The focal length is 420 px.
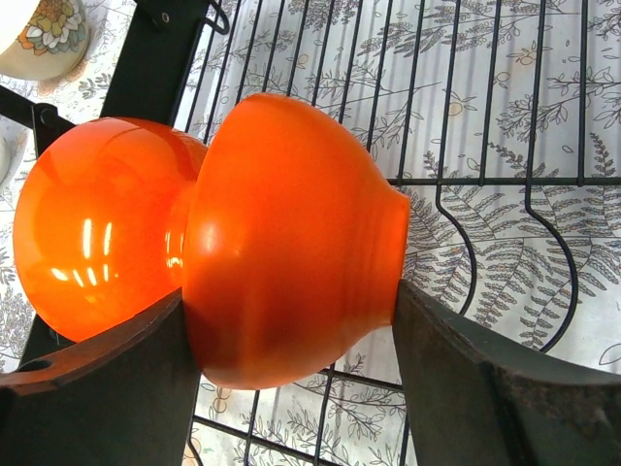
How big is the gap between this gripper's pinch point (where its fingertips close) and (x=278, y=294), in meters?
0.035

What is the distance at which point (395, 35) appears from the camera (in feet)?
0.812

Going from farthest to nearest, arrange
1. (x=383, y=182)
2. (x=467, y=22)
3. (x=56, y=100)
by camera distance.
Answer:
(x=56, y=100), (x=467, y=22), (x=383, y=182)

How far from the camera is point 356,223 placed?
0.124m

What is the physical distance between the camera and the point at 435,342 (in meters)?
0.100

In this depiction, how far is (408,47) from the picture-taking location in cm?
24.1

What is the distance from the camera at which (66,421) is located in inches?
2.33

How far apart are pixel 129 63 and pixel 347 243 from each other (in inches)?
7.61

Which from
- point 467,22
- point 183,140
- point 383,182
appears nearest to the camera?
point 383,182

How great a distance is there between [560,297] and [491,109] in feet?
0.315

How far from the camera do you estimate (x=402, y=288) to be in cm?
13.4

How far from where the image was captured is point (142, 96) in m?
0.249

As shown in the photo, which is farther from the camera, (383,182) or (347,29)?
(347,29)

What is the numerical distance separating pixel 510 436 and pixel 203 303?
79 millimetres

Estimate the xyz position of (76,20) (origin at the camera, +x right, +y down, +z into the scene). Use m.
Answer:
(-0.208, -0.188, 0.365)

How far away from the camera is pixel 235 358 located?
0.389 ft

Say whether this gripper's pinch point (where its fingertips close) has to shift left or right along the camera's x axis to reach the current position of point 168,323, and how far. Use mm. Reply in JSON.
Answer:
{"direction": "left", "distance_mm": 32}

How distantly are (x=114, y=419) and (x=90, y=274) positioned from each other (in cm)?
8.4

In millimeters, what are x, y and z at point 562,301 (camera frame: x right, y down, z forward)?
(104, 28, 175)

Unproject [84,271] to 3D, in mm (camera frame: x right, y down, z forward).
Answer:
(-79, 13, 144)

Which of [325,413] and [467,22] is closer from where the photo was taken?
[325,413]

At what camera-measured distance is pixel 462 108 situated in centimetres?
21.7

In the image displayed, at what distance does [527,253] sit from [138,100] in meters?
0.224

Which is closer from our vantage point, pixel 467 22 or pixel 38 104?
pixel 38 104

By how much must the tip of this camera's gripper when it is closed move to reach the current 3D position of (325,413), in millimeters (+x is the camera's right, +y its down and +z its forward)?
(12, 68, 54)

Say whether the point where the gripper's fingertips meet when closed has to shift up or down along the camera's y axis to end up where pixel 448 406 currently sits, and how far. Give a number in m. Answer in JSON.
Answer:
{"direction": "down", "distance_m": 0.017}

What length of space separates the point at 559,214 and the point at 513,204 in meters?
0.019
